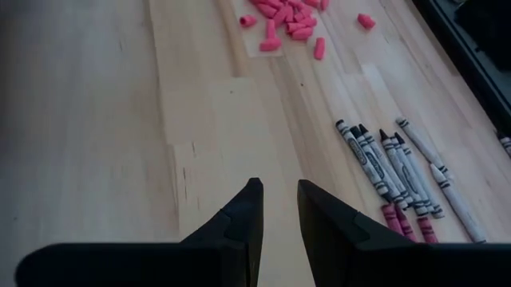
**If the pink crayon located at (387, 208) slid straight toward the gripper, which way would it move across this image, right or left? Answer in JSON.**
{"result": "left"}

**If the camera pans steadily, which direction, left or right, keeps the pink crayon located at (387, 208) in view the longest? Answer in JSON.**
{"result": "right"}

**To centre the grey crayon located at (437, 212) by extending the frame, which side should I extend, right or left? Answer in JSON.**
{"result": "right"}

